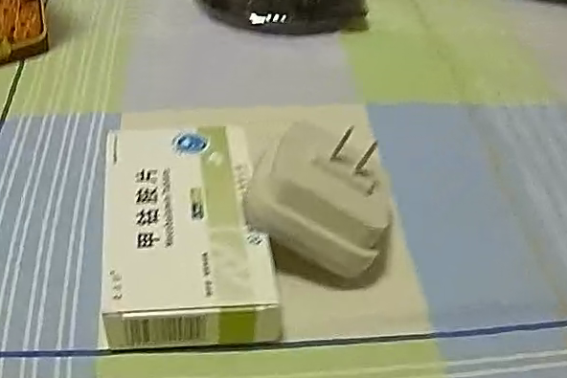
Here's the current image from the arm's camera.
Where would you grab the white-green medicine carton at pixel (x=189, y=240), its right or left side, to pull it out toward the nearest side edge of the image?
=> left
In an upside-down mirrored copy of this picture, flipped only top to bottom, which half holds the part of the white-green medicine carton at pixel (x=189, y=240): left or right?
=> left
